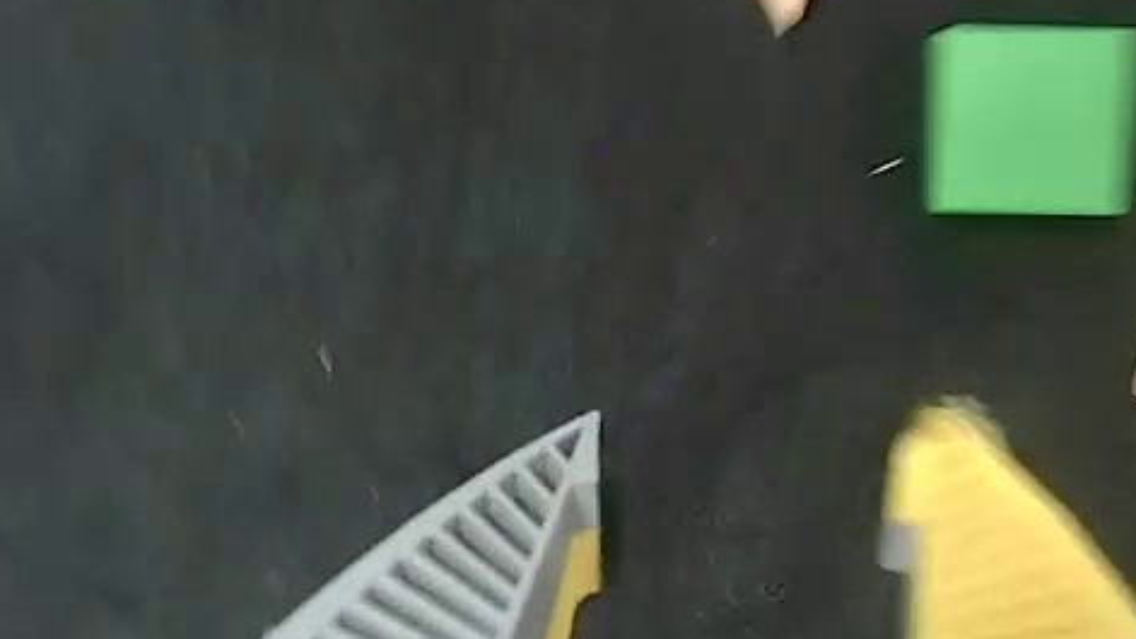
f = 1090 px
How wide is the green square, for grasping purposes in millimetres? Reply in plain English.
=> Just about 42 millimetres.
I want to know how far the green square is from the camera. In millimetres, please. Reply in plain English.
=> The camera is 212 millimetres from the green square.
